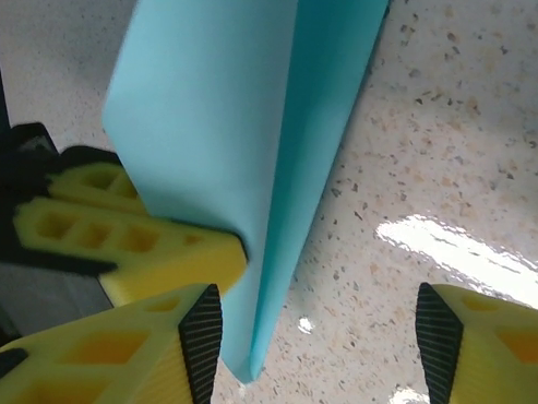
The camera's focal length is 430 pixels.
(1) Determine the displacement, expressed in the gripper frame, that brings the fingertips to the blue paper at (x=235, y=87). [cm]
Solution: left by 2.1 cm / up by 3.9 cm / forward by 3.2 cm
